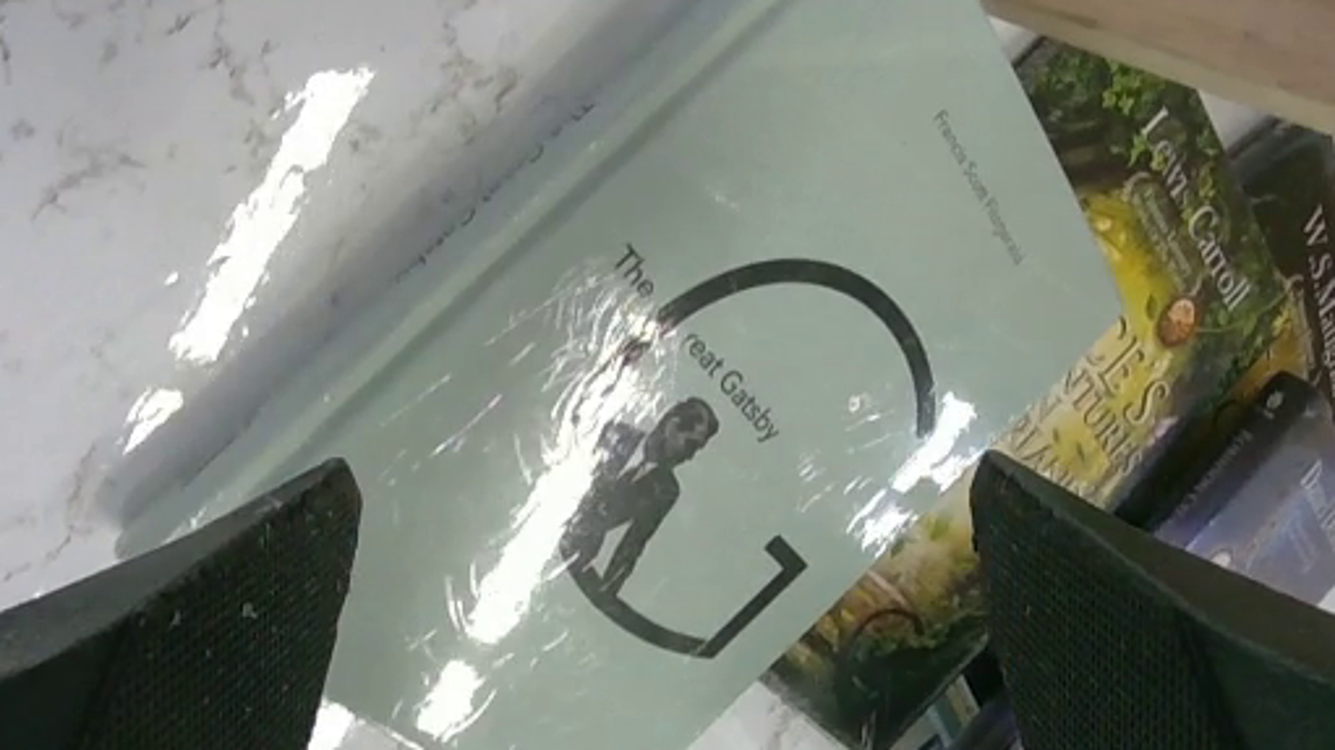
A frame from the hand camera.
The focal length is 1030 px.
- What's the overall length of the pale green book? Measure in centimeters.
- Based on the photo, the length of the pale green book is estimated at 21.3cm.
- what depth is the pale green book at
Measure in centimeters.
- From where the picture was taken, the pale green book is about 23.5cm away.
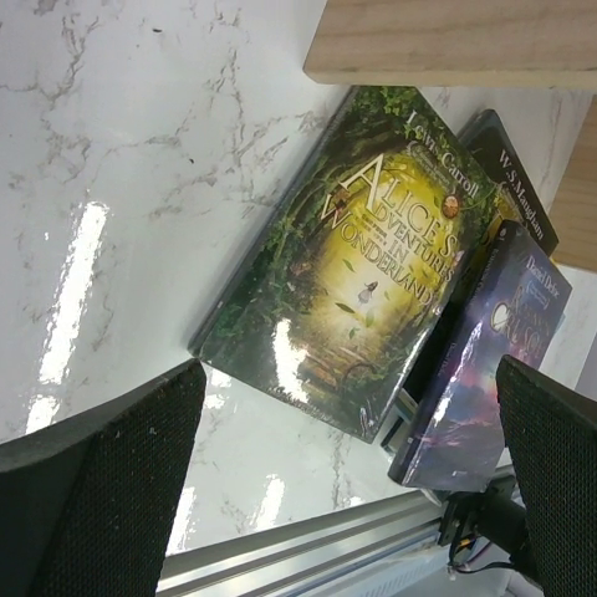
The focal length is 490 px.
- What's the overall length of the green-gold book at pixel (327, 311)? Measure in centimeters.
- Based on the photo, the length of the green-gold book at pixel (327, 311) is estimated at 21.4cm.
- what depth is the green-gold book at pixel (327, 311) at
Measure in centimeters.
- From where the picture was taken, the green-gold book at pixel (327, 311) is about 30.8cm away.
